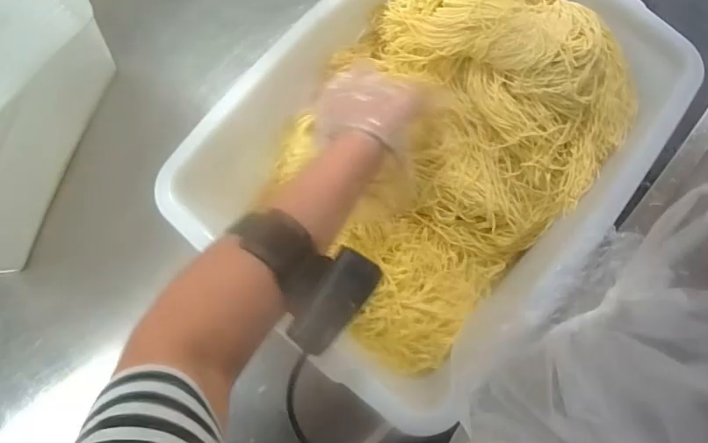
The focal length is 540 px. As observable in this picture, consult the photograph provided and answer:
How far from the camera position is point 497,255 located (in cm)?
51.9

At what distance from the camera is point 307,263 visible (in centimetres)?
34.8

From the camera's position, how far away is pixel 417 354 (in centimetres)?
47.2

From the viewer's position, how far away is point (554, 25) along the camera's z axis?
1.408 feet

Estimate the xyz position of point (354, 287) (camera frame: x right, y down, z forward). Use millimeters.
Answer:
(0, 42, 345)

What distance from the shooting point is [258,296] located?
0.323 meters

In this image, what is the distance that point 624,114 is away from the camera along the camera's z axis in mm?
474

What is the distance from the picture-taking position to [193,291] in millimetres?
301

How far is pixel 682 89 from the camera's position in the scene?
435 millimetres

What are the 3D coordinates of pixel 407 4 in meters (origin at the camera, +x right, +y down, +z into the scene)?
(0.050, -0.214, 0.499)

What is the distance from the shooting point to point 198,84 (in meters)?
0.645

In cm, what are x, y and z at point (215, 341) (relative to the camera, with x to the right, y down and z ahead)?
(-8.1, 6.8, 30.0)
